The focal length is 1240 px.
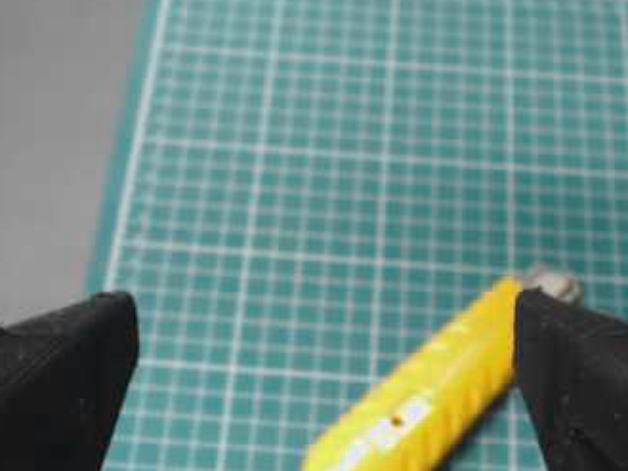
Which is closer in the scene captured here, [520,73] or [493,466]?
[493,466]

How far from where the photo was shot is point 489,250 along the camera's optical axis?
0.461 meters

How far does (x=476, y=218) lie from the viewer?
1.540 feet

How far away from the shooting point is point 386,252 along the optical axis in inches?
18.10

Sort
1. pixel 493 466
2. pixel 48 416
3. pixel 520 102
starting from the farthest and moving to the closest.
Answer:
pixel 520 102
pixel 493 466
pixel 48 416

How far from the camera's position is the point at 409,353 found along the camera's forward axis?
0.436 meters

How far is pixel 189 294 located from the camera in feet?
1.468

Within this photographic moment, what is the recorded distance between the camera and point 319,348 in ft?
1.434

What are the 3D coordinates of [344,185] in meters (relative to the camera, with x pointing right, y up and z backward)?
(0.012, 0.019, -0.475)

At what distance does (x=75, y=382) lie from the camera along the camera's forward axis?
127 millimetres

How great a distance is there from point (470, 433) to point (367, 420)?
0.131ft

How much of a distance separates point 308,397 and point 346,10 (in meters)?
0.180

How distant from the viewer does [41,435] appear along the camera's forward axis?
0.384 ft

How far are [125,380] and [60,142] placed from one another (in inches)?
13.60

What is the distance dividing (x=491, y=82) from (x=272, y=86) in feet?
0.292

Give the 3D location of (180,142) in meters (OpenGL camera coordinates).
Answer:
(-0.052, 0.036, -0.484)

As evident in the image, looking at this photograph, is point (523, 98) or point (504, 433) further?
point (523, 98)

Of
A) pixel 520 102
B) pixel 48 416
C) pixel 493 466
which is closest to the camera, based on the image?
pixel 48 416

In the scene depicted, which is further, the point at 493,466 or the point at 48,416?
the point at 493,466

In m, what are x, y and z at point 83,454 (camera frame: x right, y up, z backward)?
(-0.025, -0.024, -0.134)

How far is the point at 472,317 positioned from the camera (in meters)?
0.431

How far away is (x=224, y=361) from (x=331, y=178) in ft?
0.289

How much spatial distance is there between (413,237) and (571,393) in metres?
0.334
